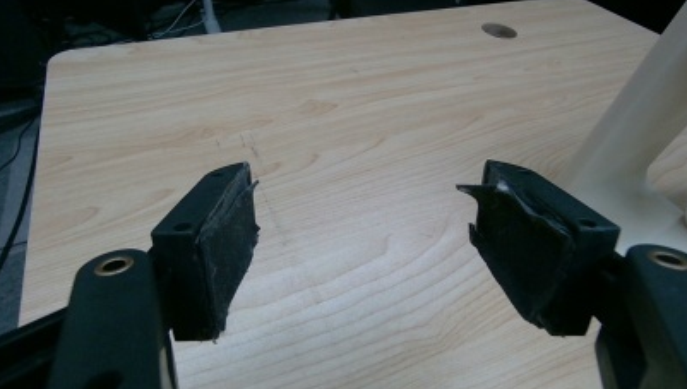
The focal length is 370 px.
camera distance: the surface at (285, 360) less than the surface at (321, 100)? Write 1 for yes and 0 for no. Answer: 1
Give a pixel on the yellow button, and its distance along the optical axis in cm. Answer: I can't find the yellow button in this picture.
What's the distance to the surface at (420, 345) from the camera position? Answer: 21.4 cm.
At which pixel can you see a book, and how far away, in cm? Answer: This image doesn't seem to have a book in it.
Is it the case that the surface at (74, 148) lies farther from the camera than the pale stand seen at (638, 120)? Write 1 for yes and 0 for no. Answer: 1
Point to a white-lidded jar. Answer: No white-lidded jar in view, so I can't say.
